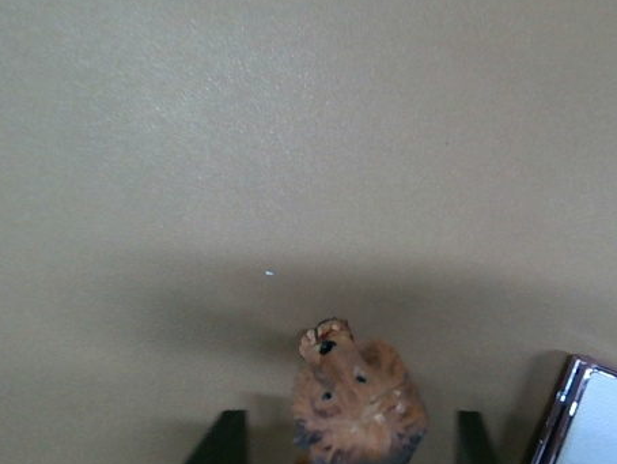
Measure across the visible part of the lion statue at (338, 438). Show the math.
Physical span ≈ 3.0 cm
Opposite edges: (294, 438), (421, 438)
Span in the image = 421 − 294 = 127 px
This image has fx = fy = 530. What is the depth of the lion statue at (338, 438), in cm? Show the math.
Distance = focal length × physical span / span in the image = 530 × 3.0 / 127 = 12.5 cm
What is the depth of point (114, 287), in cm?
17.3
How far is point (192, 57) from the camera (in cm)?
17.1
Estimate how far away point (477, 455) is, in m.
0.130
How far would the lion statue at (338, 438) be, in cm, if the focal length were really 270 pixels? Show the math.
Distance = focal length × physical span / span in the image = 270 × 3.0 / 127 = 6.4 cm
